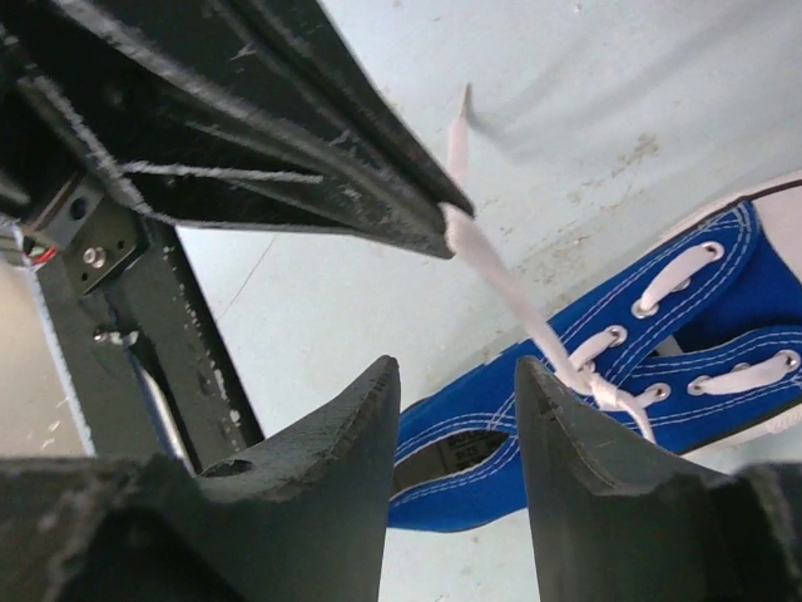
left/right shift for the shoe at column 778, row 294 - 12.0 centimeters right.
the shoe range from camera - 19.8 centimeters.
